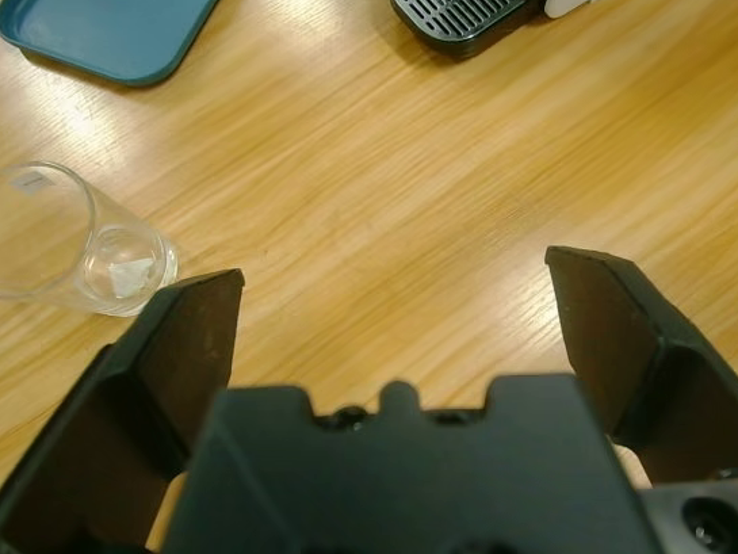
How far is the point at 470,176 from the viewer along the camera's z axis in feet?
0.939

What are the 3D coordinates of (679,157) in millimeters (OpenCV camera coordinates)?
(222, -86, 277)

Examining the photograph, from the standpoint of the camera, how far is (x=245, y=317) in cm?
27.5

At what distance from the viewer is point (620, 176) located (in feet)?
0.910

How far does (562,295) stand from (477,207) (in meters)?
0.179

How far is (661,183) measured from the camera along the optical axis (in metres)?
0.274

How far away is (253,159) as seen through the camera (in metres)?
0.302

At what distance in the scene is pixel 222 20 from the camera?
33.3 cm

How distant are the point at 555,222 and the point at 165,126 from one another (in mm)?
292

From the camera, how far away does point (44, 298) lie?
0.710ft

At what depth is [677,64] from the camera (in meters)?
0.294

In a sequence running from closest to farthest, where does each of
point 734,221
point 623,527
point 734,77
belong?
1. point 623,527
2. point 734,221
3. point 734,77

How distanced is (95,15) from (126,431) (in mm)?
394

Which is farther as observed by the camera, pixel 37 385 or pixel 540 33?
pixel 540 33

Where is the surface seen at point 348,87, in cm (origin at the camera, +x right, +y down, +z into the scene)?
(-1.5, -14.1, 31.0)

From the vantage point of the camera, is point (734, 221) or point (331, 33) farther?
point (331, 33)

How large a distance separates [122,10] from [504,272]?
361 millimetres

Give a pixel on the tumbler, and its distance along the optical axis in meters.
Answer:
(64,237), 0.279 meters
